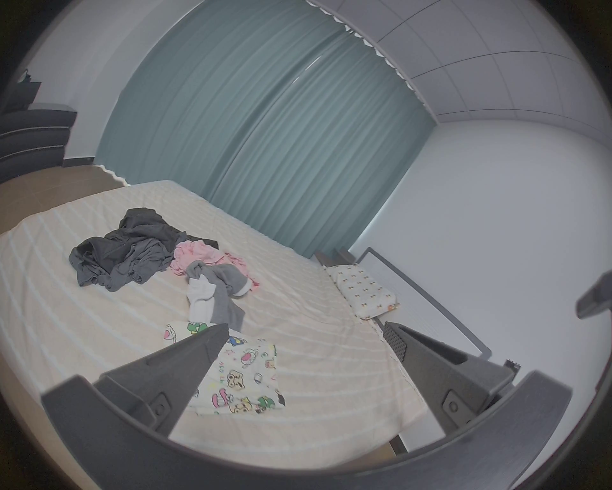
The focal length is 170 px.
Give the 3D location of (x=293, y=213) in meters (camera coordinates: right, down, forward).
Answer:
(-0.126, -0.335, 1.722)

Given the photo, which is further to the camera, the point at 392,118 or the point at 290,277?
the point at 392,118

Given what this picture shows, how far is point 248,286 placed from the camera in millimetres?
600

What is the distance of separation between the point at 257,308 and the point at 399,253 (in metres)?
1.364

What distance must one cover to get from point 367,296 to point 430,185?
1.363m

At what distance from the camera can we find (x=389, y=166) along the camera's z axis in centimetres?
173.6

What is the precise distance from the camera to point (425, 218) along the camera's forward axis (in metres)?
1.354

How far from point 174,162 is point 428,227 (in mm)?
2459

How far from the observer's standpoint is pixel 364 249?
1.858 meters

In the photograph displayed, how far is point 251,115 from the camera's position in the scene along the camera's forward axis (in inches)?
48.77

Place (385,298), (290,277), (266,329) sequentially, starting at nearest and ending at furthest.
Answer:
(266,329), (290,277), (385,298)

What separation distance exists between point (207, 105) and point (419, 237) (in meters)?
2.307

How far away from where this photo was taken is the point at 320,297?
41.07 inches

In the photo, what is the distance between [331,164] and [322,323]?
4.877 ft

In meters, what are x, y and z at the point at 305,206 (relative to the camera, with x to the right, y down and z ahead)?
(0.002, -0.410, 1.724)

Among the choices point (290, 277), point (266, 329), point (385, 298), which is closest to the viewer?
point (266, 329)

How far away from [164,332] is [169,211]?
2.297ft

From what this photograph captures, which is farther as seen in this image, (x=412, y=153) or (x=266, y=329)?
(x=412, y=153)

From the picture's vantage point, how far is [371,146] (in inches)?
62.80

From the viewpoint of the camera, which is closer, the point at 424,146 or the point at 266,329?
the point at 266,329

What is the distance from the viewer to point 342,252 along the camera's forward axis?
2020 mm

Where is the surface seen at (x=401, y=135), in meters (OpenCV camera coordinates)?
(1.174, -1.332, 1.595)

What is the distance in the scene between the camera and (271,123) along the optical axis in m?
1.317
